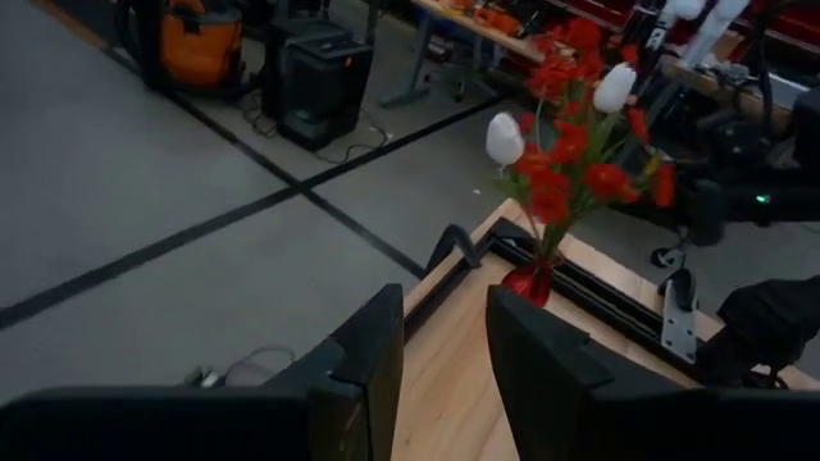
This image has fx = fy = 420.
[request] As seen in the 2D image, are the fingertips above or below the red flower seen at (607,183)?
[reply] below
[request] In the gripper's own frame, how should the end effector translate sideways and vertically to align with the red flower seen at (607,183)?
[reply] right 7.0 inches, down 1.4 inches
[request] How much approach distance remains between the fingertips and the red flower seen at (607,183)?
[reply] 11.8 inches
